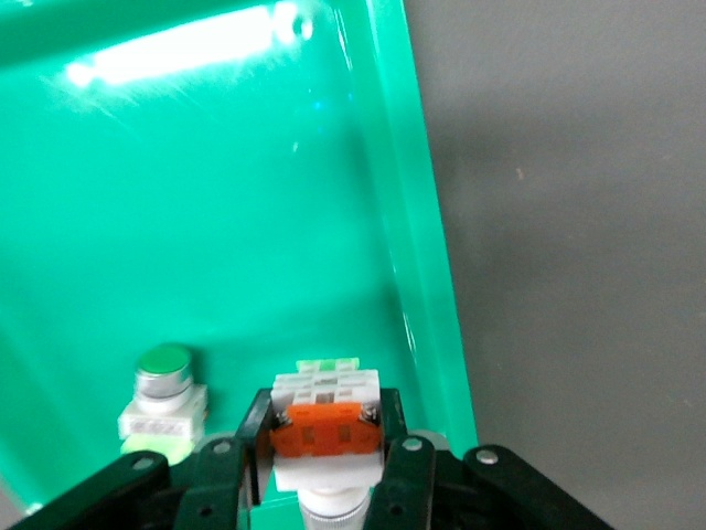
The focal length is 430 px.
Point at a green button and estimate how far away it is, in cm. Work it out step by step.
Pixel: (168, 358)
Opposite edges: (140, 359), (190, 359)
Apparent size = 190 − 140 = 50 px
Actual size ≈ 2.6 cm
Distance from the camera = focal length × actual size ÷ apparent size = 430 × 2.6 ÷ 50 = 22.4 cm
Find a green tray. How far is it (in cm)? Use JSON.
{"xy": [232, 203], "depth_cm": 20.9}
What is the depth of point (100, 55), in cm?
18.1
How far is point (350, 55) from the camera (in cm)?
18.0
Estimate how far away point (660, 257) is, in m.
0.230
